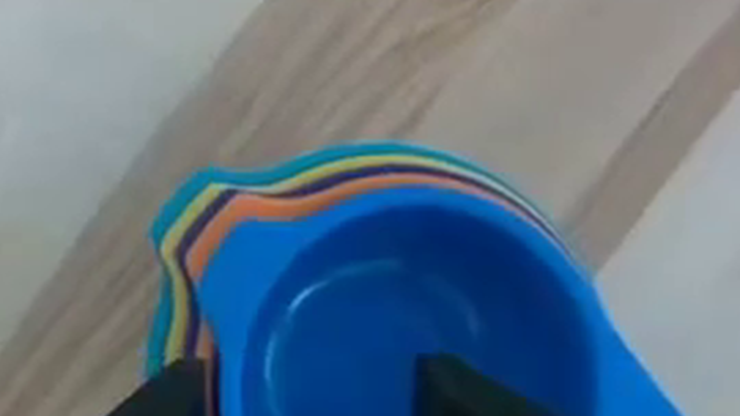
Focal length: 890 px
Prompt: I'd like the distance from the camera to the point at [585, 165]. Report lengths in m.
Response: 0.239 metres.

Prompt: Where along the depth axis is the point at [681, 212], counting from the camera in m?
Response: 0.247 metres.

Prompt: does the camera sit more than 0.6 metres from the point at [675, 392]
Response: No.

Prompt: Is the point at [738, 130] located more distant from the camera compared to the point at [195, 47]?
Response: Yes.

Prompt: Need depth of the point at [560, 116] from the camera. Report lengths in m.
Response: 0.238 metres.

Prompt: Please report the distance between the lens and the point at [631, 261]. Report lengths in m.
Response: 0.242 metres.

